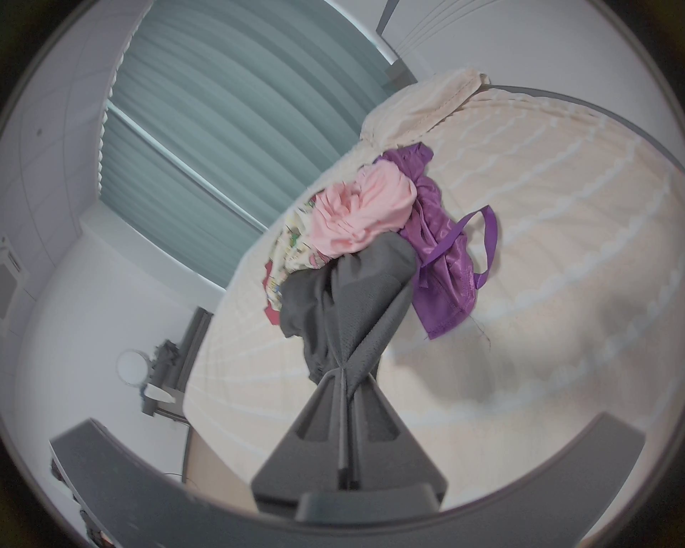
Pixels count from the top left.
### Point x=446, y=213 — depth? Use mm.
Around 247 millimeters.

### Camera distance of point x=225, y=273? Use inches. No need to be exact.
The camera is 98 inches from point x=225, y=273.

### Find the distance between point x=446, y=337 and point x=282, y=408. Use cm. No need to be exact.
Straight line: 29 centimeters.

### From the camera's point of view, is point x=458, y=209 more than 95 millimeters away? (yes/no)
Yes

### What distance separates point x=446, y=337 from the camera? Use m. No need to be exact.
It's 0.17 meters away.

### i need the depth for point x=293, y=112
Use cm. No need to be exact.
Looks like 107 centimeters.

